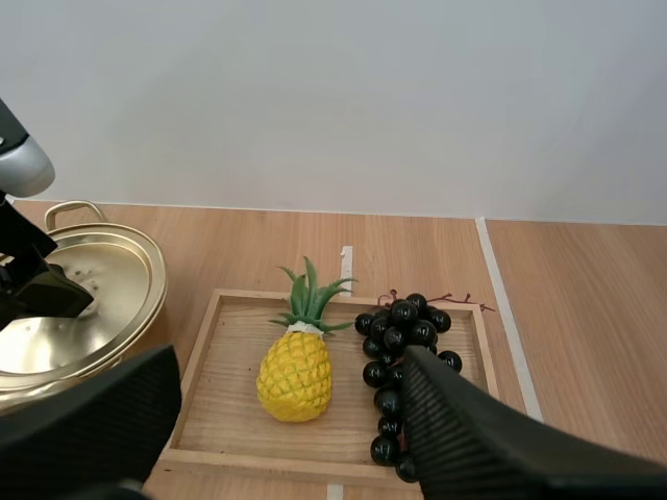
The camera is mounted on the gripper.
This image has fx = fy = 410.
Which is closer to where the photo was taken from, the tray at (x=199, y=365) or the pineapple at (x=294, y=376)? pineapple
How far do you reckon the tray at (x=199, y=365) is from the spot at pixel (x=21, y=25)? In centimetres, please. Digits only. 35.1
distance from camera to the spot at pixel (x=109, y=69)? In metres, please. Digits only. 0.394
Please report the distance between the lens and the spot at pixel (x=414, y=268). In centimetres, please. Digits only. 45.4
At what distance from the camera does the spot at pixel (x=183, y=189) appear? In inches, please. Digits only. 19.9
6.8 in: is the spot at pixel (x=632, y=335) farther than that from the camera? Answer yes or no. Yes
